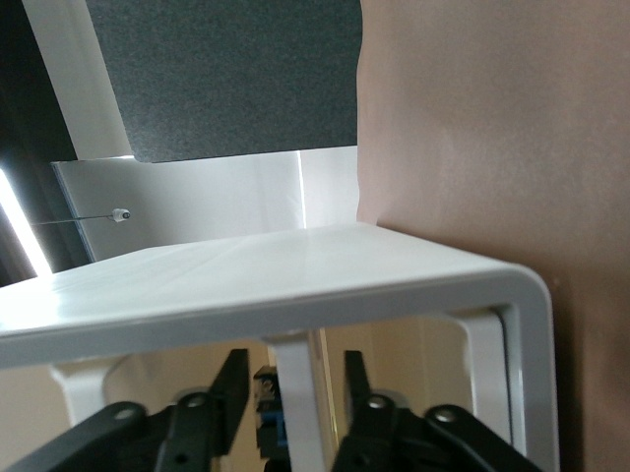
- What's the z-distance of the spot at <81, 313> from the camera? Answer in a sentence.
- The depth is 13.6 centimetres.
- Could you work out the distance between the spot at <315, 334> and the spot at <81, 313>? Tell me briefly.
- Around 8.5 centimetres.
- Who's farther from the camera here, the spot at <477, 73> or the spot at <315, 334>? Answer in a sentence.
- It would be the spot at <477, 73>.
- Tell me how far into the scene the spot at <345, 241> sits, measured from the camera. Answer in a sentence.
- I'd say 27.7 centimetres.
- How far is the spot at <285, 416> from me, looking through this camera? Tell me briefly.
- 12.9 centimetres, roughly.
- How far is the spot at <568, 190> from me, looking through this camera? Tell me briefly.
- Around 12.4 centimetres.
